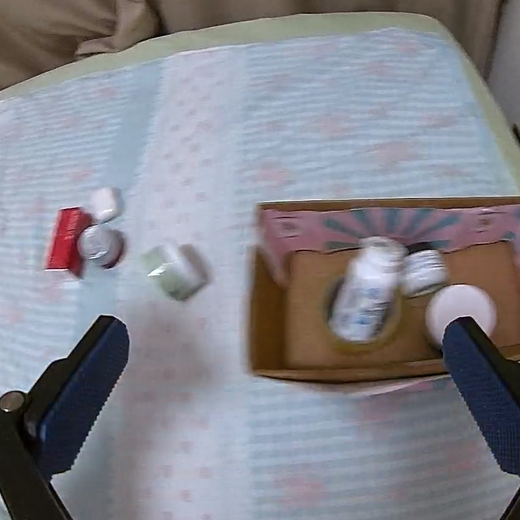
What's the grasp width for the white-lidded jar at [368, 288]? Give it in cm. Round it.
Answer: Something like 5 centimeters.
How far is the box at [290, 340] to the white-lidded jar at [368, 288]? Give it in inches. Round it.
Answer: My estimate is 4 inches.
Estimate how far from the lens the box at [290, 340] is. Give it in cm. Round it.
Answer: It's about 39 centimeters away.
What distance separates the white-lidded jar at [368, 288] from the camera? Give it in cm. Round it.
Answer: Roughly 34 centimeters.
